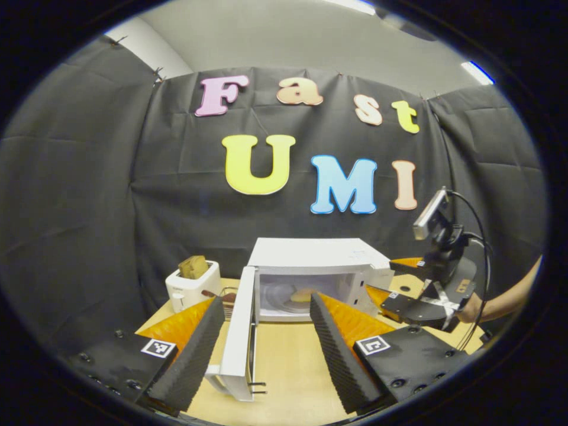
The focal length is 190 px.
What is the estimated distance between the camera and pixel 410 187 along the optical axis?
909mm

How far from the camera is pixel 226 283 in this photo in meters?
0.759

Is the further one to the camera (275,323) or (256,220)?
(256,220)

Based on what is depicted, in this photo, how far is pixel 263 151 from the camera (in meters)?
0.842

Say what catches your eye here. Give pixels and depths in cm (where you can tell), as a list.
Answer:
- swung-out microwave door (241, 337): 20.3 cm
- table (289, 378)

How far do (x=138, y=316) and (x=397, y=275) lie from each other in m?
1.389

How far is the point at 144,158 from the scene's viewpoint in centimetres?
72.6

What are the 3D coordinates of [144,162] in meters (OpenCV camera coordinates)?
(-0.695, -0.298, 0.728)

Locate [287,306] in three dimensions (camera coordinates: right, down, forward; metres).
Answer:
(0.020, 0.367, 0.581)

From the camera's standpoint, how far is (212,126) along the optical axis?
0.794 metres

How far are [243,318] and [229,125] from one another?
0.903 metres

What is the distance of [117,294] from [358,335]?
3.199 ft

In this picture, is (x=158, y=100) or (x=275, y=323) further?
(x=158, y=100)

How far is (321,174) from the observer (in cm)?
87.1

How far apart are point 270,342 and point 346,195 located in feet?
2.546

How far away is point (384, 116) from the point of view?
888 millimetres

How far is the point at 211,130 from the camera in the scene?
79.4cm

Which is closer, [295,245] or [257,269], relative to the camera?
[257,269]
